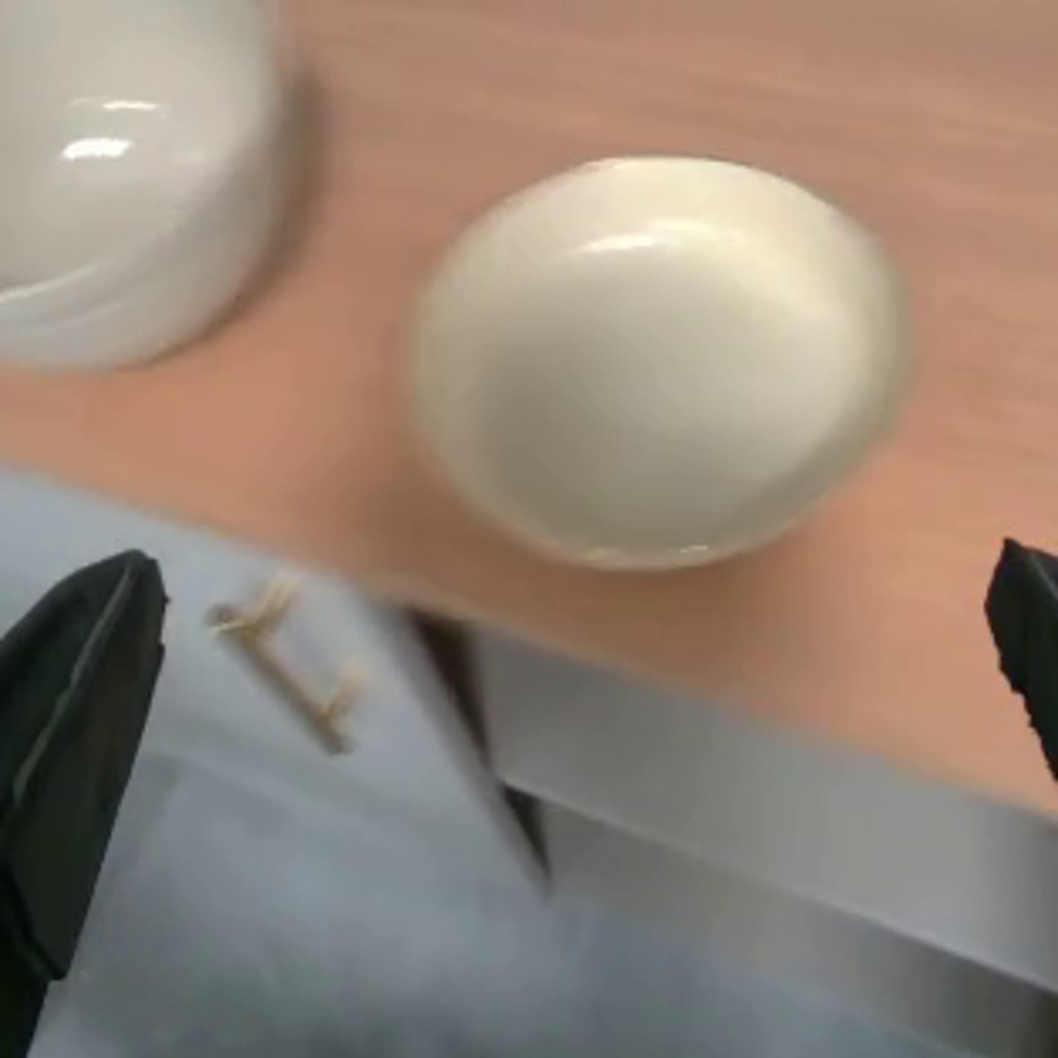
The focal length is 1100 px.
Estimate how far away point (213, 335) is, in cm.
39.8
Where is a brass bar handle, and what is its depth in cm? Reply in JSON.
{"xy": [247, 628], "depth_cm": 44.5}
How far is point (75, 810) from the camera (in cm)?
9.4
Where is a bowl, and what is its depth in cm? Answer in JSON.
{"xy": [658, 355], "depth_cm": 35.0}
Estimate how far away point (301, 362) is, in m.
0.384
